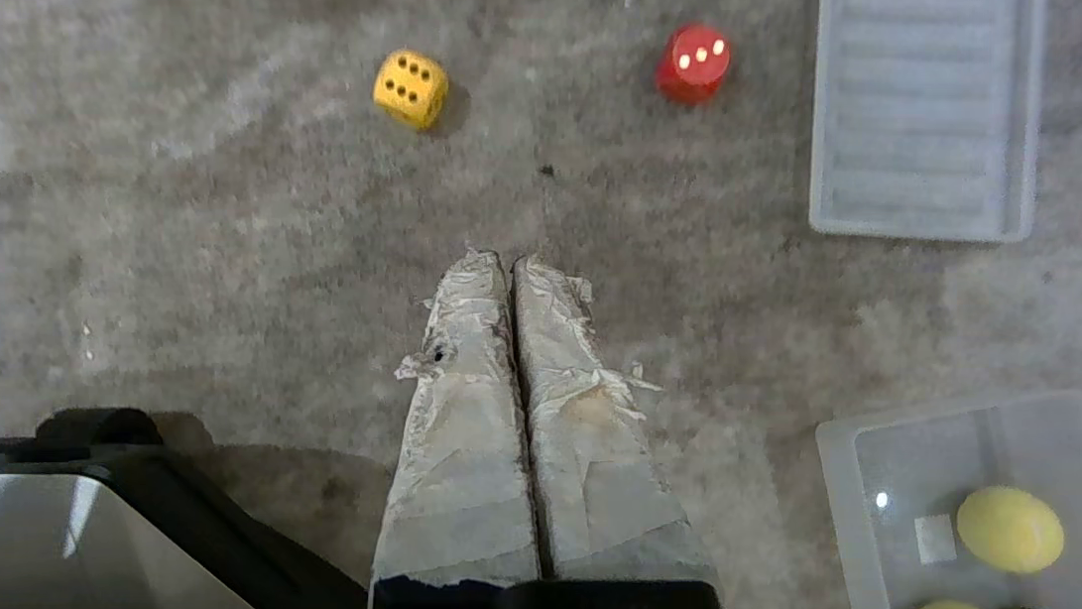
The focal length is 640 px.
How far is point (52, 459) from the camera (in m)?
0.362
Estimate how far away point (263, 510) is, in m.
0.589
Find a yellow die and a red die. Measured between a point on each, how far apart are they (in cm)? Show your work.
Yellow die: pixel (412, 82), depth ≈ 52.8 cm
Red die: pixel (698, 51), depth ≈ 51.2 cm
Offset across the image ≈ 23.4 cm
Depth offset = 52.8 - 51.2 = 1.6 cm
Straight-line distance = sqrt(offset across the image^2 + depth offset^2) = sqrt(23.4^2 + 1.6^2) = 23.5 cm
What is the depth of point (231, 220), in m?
0.590
